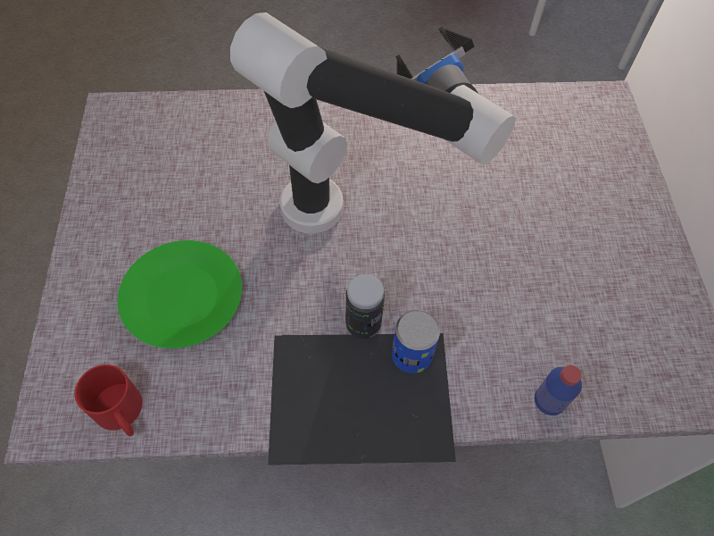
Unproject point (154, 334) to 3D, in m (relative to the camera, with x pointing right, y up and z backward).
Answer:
(-0.366, -0.120, -1.151)

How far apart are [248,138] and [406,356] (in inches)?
25.23

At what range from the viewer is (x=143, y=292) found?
1202 mm

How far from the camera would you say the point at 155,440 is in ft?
3.500

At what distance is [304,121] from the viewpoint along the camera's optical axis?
1029mm

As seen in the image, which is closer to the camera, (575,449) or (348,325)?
(348,325)

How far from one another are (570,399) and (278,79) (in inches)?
26.67

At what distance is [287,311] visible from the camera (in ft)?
3.921

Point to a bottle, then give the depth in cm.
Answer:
(559, 389), 102.5 cm

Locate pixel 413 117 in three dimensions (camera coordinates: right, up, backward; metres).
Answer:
(0.091, 0.242, -1.026)

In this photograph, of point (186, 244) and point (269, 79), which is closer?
point (269, 79)

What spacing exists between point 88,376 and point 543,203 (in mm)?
935

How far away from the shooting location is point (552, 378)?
1035 millimetres

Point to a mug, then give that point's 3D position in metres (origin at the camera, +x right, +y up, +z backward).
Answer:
(106,394), at (-0.434, -0.219, -1.102)

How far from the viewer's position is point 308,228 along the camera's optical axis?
1.265 meters

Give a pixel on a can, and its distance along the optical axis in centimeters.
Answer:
(415, 341), 104.7 centimeters

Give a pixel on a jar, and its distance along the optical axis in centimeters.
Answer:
(364, 305), 105.7 centimeters

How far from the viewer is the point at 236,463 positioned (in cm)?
171.1

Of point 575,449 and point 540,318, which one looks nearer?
point 540,318

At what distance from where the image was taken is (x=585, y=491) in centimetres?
169.0

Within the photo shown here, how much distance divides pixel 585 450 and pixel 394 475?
0.529m
